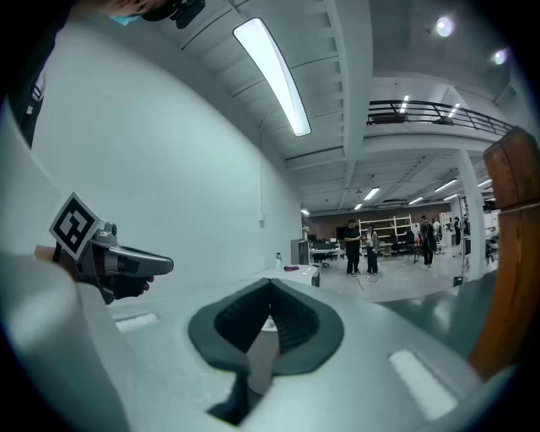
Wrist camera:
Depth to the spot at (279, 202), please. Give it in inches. 76.8 inches
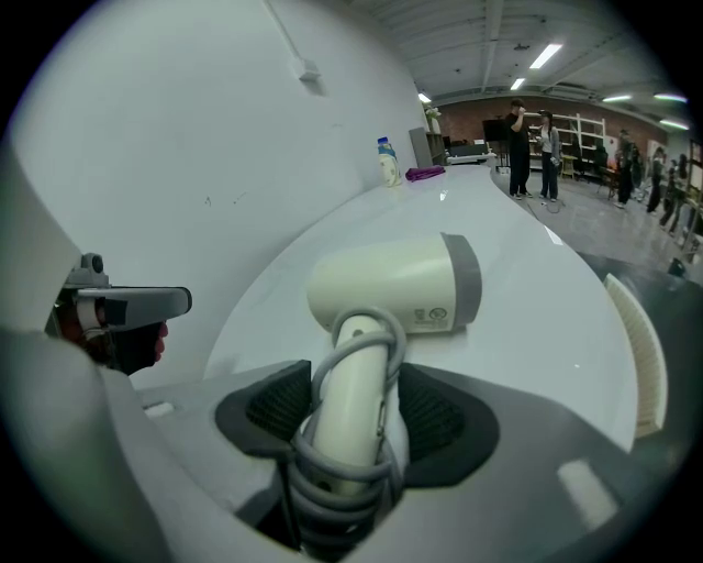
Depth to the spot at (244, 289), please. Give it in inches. 15.8 inches
